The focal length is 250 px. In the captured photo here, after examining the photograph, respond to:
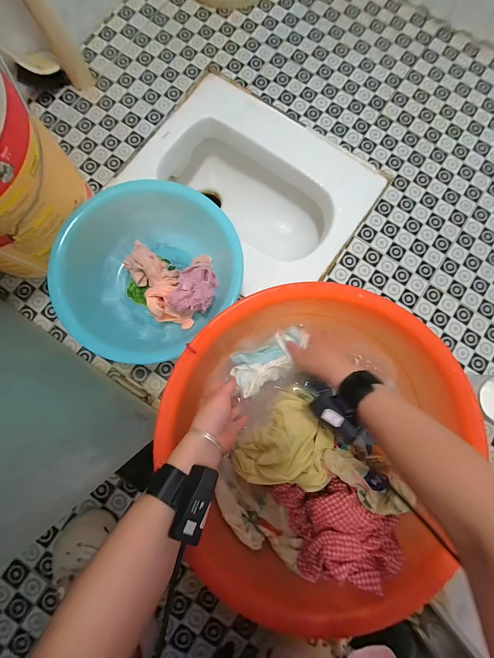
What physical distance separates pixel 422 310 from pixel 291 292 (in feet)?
1.071

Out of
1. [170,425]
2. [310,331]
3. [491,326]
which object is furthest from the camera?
[491,326]

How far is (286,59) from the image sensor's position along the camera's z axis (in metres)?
0.617

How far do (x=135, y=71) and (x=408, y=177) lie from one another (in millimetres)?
693

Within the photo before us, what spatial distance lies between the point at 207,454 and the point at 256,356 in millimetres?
200

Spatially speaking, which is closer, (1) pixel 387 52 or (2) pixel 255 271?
(2) pixel 255 271

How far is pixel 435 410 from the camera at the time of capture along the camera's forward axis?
415mm

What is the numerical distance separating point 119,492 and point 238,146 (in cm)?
79.2

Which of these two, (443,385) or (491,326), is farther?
(491,326)

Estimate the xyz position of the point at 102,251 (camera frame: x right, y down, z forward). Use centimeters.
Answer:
(-28.4, -15.3, 50.1)

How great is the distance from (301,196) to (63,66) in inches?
23.99

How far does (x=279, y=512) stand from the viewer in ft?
1.444

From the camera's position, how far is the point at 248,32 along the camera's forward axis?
0.626 metres

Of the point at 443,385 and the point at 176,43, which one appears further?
the point at 176,43

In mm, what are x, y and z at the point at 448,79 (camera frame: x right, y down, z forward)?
(473, -584, 596)

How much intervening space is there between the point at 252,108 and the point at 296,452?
0.746 metres

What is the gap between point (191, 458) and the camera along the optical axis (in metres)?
0.321

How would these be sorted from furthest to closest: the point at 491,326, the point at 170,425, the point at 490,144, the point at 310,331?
the point at 490,144 > the point at 491,326 > the point at 310,331 > the point at 170,425

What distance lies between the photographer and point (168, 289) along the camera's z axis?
475 mm

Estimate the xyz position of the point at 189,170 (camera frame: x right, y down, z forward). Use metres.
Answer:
(-0.157, -0.432, 0.694)

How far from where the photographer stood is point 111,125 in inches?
23.38

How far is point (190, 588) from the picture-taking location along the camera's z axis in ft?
1.454

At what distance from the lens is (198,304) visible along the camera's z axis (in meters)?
0.460
